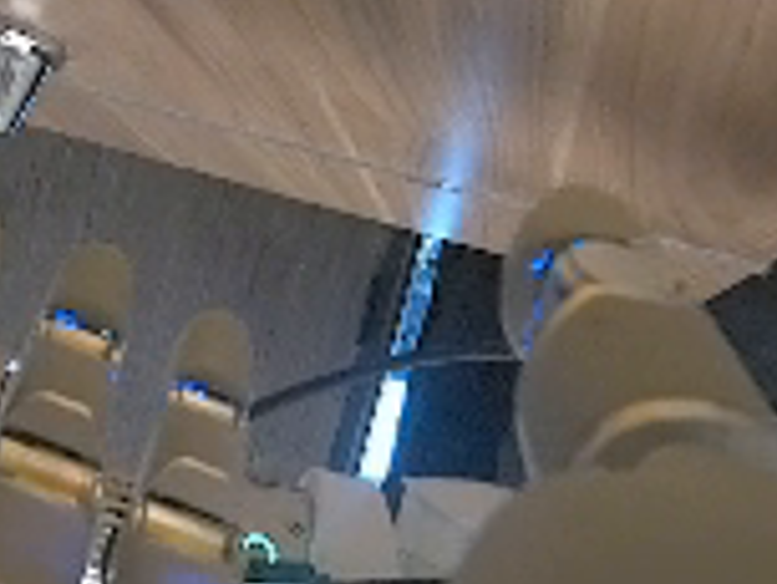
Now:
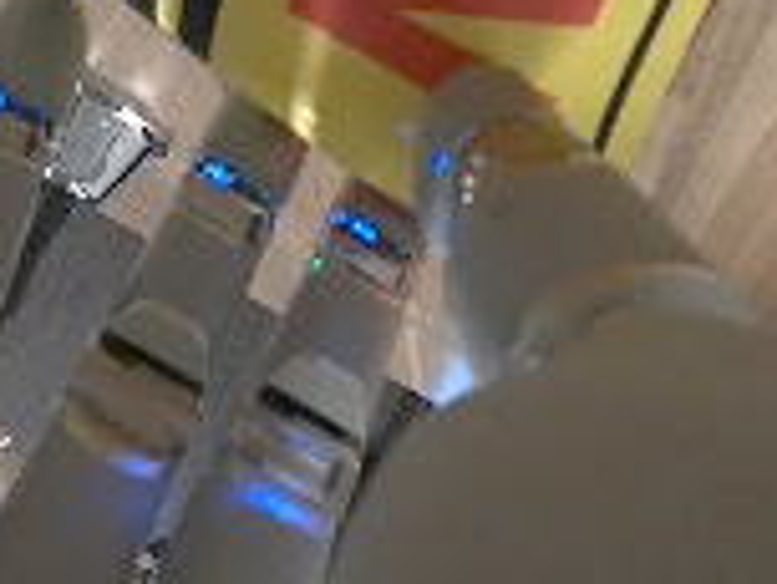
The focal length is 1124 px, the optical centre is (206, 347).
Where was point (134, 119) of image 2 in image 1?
[22, 41]
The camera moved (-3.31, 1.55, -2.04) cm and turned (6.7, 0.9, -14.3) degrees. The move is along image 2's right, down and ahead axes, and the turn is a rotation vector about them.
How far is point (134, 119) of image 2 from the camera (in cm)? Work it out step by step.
Match in image 1: (22, 41)
Lens distortion: small, but non-square pixels can throw off triangulation
Estimated depth ~ 58.7 cm
